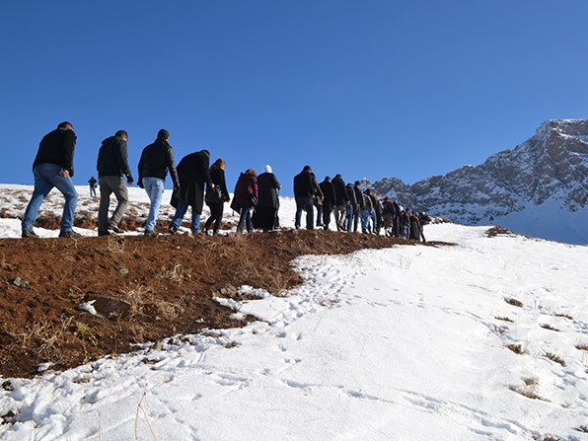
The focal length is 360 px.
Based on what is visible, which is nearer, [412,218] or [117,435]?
[117,435]

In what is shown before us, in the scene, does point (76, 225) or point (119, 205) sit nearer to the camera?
point (119, 205)

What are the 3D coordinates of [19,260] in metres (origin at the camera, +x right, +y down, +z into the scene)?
(-3.22, 0.48, 4.27)

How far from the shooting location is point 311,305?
17.1ft

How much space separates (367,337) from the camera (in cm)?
419

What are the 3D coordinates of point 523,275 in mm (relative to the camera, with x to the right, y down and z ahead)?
(6946, 1674, 10556)

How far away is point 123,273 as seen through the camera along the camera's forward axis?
4.86 metres

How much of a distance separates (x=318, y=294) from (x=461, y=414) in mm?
3156

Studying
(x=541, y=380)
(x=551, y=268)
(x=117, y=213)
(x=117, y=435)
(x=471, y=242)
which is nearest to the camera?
(x=117, y=435)

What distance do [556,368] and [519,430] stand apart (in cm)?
205

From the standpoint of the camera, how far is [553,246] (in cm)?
2109

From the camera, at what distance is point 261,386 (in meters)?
2.90

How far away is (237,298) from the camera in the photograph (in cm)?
519

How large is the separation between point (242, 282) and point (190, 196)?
2874 mm

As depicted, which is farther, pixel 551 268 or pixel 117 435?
pixel 551 268

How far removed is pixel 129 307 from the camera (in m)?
4.05

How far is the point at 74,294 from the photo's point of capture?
400 cm

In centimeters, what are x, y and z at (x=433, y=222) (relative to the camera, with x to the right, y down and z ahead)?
(1504, 22, 3781)

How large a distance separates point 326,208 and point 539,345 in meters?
8.15

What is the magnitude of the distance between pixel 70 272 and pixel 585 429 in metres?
5.48

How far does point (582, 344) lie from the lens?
16.7ft

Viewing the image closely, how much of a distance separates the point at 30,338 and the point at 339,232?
9061mm

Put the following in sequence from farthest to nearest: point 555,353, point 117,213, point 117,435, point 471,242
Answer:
point 471,242
point 117,213
point 555,353
point 117,435
